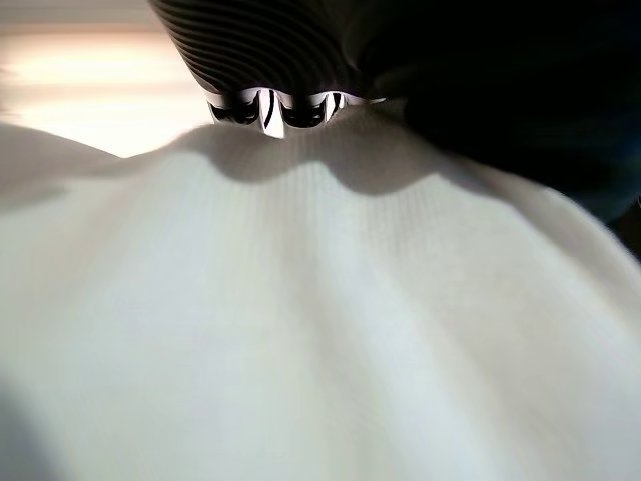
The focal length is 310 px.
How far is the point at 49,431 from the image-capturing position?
0.051m

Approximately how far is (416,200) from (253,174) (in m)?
0.037

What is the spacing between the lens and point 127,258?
0.065 metres

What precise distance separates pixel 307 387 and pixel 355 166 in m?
0.049

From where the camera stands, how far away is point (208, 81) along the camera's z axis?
3.01 inches

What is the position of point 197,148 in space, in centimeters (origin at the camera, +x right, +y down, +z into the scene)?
(-3.2, -2.7, 7.6)

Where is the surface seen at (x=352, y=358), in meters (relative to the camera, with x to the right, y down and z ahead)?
(0.004, 0.017, 0.055)

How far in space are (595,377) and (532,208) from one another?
0.035 m

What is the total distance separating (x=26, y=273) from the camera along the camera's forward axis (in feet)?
0.232

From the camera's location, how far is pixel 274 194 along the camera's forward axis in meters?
0.069

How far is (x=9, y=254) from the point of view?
75 millimetres

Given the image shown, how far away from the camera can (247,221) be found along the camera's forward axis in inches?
2.63

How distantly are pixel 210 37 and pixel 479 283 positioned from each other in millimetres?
72

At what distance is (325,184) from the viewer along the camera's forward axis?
0.070 m

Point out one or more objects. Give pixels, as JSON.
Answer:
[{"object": "white garment", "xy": [322, 332]}]
